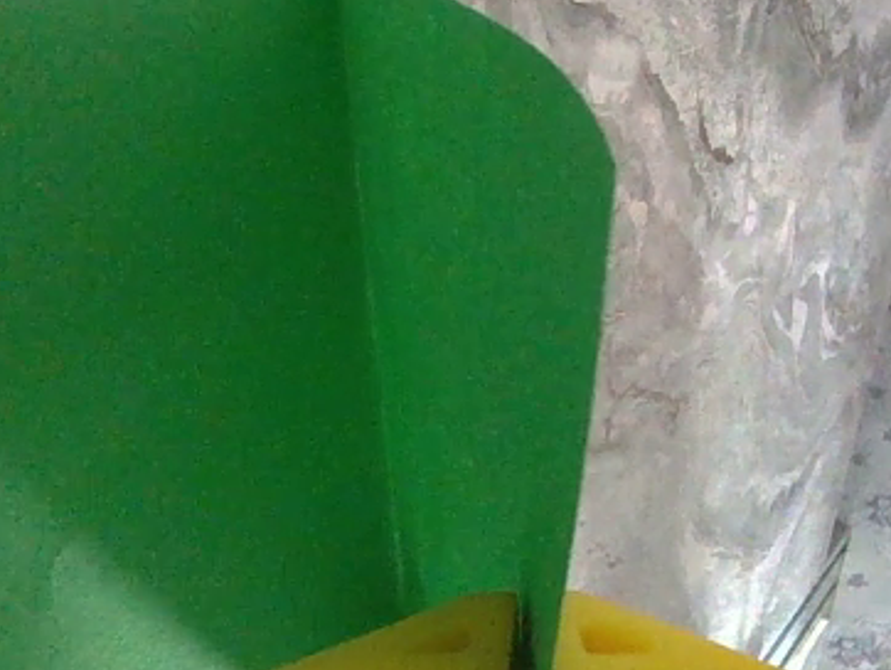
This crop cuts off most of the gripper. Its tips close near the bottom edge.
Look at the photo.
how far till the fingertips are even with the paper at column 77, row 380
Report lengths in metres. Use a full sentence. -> To be level with the paper at column 77, row 380, the gripper must still advance 0.02 m.
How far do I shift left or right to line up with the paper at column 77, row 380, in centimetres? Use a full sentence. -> Centering the tool tip on the paper at column 77, row 380 calls for a sideways translation of 5 cm left.
